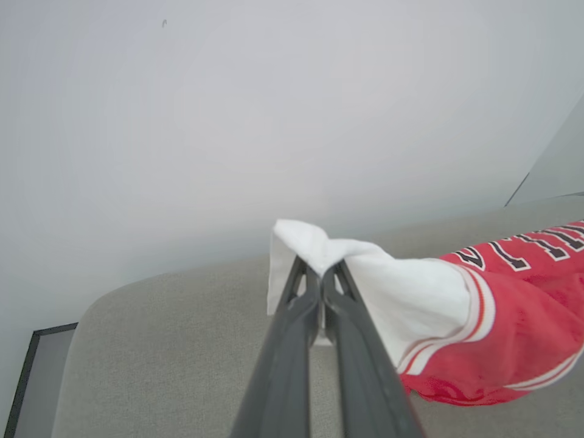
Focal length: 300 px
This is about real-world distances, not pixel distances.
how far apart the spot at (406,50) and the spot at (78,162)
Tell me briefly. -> The distance is about 50.8 centimeters.
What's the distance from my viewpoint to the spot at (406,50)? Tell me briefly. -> It's about 40.8 centimeters away.
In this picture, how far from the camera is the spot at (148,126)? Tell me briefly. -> Maybe 43.5 centimeters.
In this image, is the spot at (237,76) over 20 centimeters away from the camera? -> Yes.
